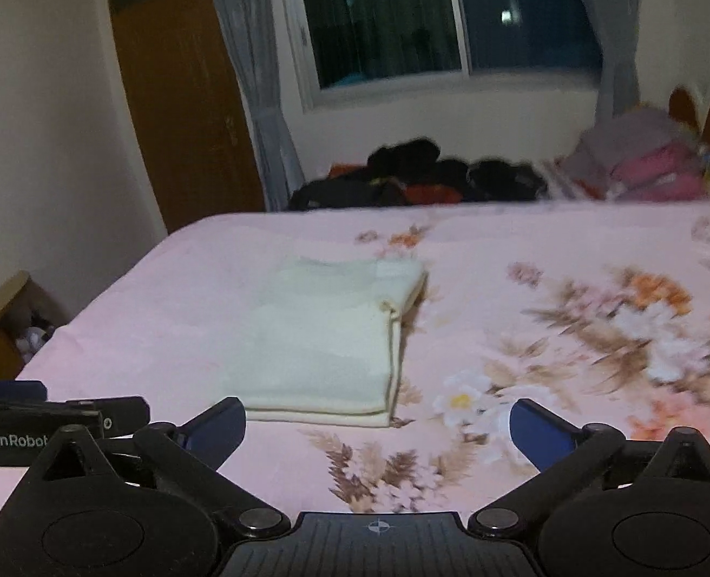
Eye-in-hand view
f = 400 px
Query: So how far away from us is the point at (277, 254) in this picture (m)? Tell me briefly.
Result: Depth: 0.7 m.
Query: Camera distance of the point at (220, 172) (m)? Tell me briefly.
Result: It's about 2.4 m away.
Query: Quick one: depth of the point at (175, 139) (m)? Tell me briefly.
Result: 2.3 m from the camera.
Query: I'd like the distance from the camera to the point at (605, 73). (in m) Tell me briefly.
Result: That's 1.6 m.
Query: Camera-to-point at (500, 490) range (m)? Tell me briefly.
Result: The depth is 0.3 m.
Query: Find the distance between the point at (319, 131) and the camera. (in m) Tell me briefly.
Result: Roughly 2.2 m.
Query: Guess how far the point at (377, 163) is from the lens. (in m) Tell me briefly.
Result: The depth is 1.7 m.
